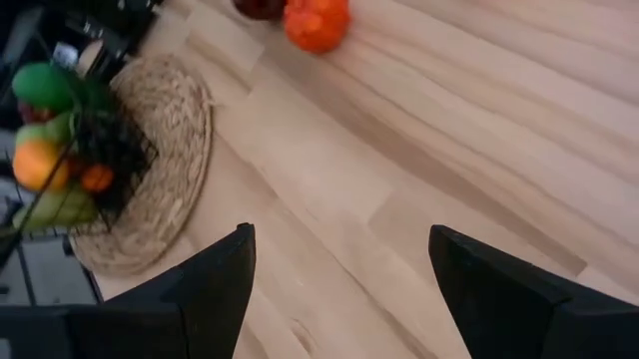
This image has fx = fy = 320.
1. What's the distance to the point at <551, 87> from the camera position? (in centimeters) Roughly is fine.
about 27 cm
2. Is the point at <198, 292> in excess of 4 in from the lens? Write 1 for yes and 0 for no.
0
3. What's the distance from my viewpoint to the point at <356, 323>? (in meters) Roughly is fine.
about 0.31 m
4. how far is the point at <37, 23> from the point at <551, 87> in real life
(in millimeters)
about 995 mm
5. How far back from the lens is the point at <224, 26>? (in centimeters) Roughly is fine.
about 50 cm
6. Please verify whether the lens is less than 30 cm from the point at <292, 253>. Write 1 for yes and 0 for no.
0
